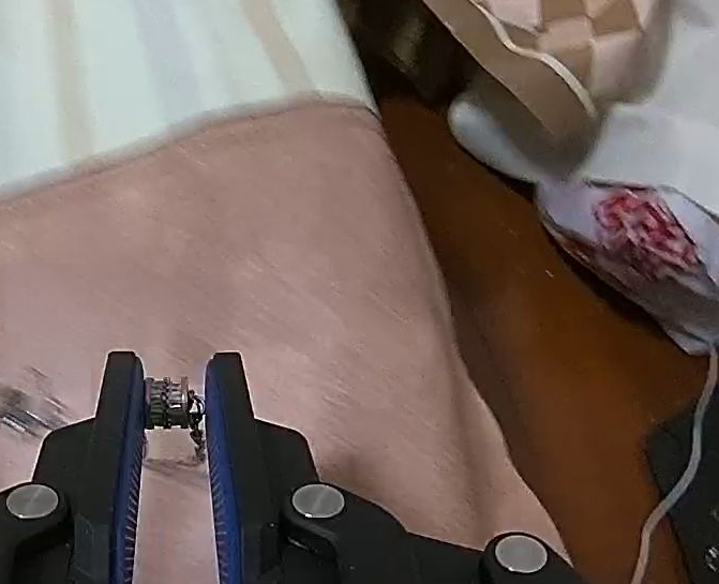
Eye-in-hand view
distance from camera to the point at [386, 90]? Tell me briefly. About 0.767 m from the camera.
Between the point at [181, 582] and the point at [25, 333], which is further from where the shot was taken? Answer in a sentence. My answer is the point at [25, 333].
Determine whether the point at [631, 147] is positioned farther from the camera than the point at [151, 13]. yep
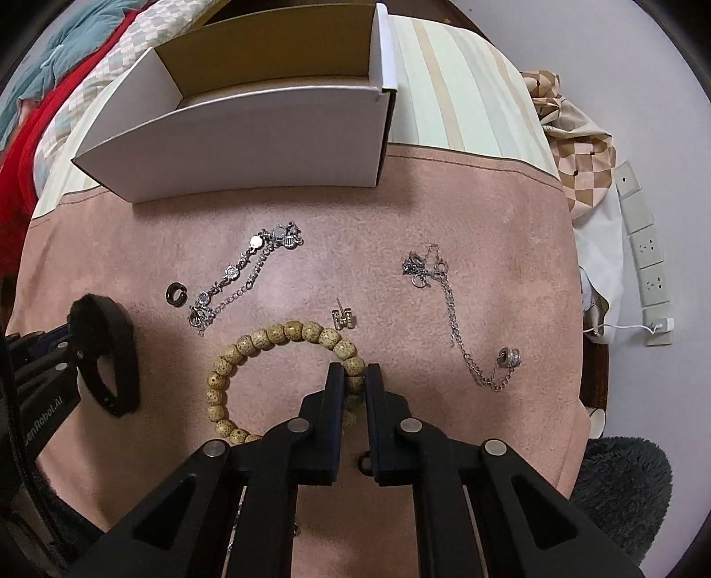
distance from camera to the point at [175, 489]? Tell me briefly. About 0.045 m from the camera.
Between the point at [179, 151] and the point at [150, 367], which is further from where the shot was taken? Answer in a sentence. My answer is the point at [150, 367].
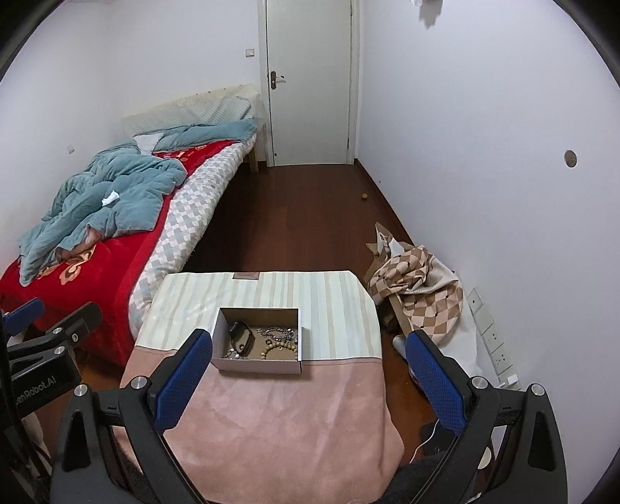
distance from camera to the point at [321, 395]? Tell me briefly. About 0.395 m from the camera.
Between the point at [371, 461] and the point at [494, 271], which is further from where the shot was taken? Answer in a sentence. My answer is the point at [494, 271].
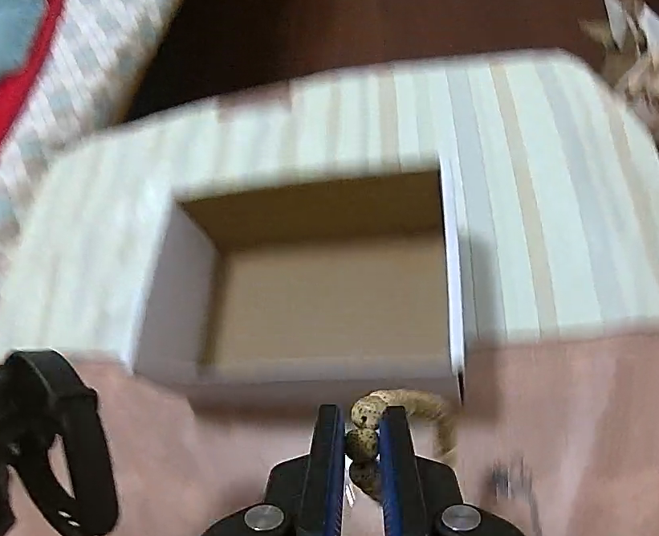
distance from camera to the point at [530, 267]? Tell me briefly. About 0.285 m from the camera.
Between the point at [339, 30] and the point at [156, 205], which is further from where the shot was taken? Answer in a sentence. My answer is the point at [339, 30].
